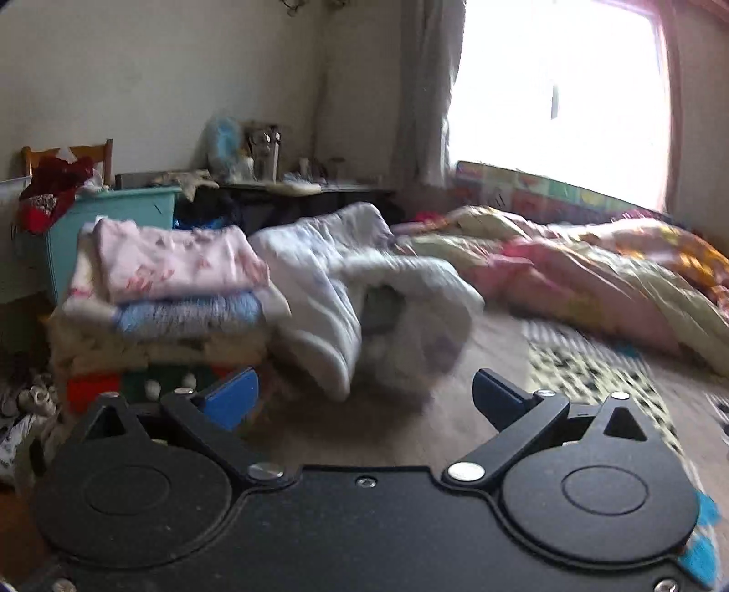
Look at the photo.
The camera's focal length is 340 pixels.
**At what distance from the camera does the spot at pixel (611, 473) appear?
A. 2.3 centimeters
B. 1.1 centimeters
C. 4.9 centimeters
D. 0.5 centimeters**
C. 4.9 centimeters

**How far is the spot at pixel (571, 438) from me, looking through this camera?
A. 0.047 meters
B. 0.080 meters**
B. 0.080 meters

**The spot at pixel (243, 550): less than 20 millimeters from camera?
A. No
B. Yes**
A. No

